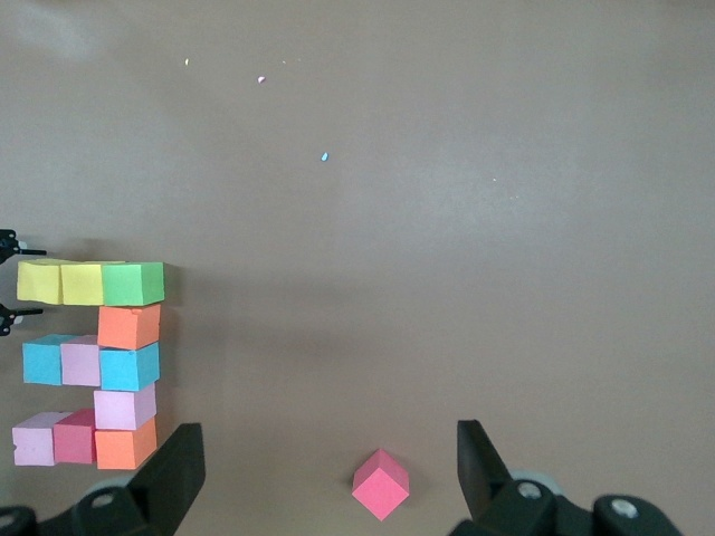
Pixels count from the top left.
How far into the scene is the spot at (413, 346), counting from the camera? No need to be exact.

around 66 centimetres

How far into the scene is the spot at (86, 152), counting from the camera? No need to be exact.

around 67 centimetres

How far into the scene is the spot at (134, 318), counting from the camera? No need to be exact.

around 62 centimetres

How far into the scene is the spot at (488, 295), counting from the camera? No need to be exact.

around 64 centimetres

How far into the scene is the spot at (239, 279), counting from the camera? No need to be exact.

around 67 centimetres

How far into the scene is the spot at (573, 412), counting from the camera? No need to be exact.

around 65 centimetres

